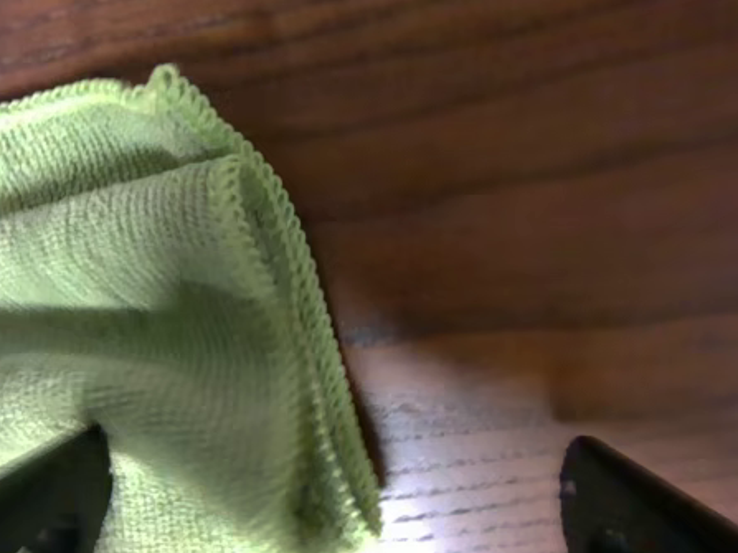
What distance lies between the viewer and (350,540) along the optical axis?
108 millimetres

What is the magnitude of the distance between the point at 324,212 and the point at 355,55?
3.0 centimetres

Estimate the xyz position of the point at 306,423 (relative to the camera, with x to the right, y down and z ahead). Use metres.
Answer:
(-0.012, 0.028, 0.102)

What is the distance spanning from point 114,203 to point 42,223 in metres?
0.017

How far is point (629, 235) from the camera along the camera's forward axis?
102mm

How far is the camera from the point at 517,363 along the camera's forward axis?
4.24 inches

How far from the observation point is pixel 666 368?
10.5 centimetres

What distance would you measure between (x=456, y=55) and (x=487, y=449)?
78 millimetres

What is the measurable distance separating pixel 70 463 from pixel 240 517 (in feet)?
0.129

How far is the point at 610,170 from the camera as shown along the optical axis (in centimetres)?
10.1

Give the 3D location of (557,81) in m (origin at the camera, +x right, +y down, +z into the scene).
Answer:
(0.034, -0.035, 0.099)

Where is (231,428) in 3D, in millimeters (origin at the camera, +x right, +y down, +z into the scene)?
(-26, 29, 100)

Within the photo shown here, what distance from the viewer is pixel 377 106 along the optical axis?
103mm

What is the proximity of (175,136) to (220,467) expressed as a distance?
0.212 feet

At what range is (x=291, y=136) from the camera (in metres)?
0.105

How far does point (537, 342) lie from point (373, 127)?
52mm

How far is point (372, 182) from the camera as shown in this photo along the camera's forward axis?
0.345ft

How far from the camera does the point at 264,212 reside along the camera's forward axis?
3.95 inches
